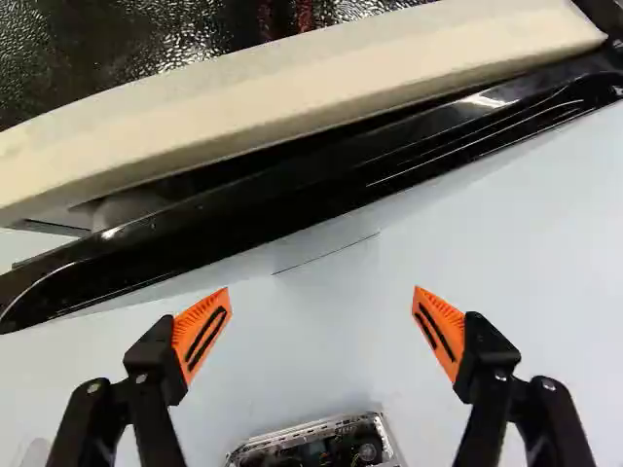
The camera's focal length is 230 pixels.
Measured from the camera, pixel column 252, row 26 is one hundred forty-three millimetres away.
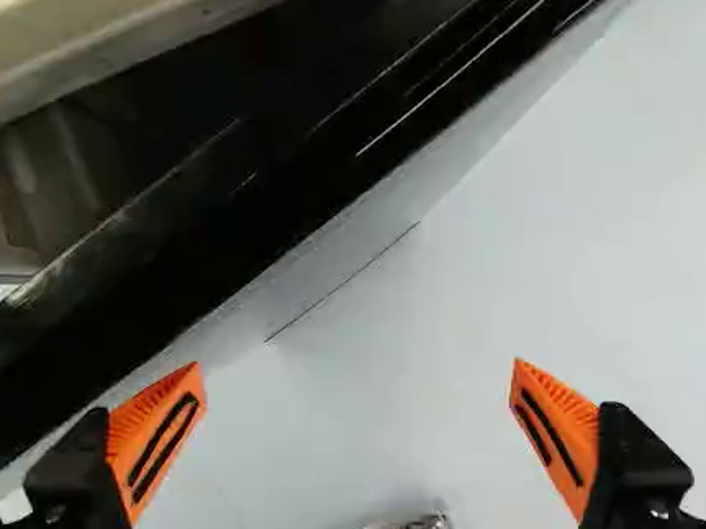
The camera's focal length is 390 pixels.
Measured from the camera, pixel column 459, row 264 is nine hundred fifteen millimetres away.
